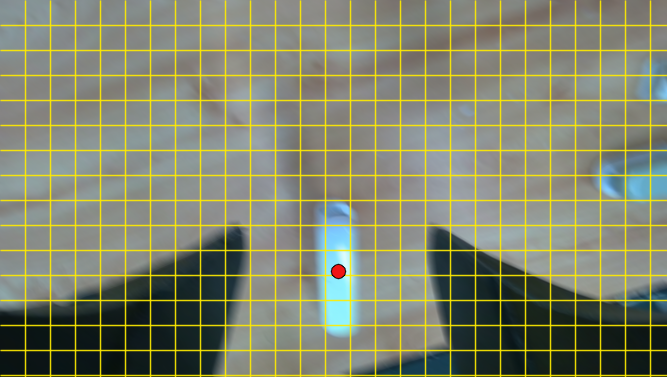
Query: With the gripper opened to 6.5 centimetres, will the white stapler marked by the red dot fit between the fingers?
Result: yes
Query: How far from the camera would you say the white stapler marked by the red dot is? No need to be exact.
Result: 25 centimetres
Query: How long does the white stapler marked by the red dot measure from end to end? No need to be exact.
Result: 11 centimetres
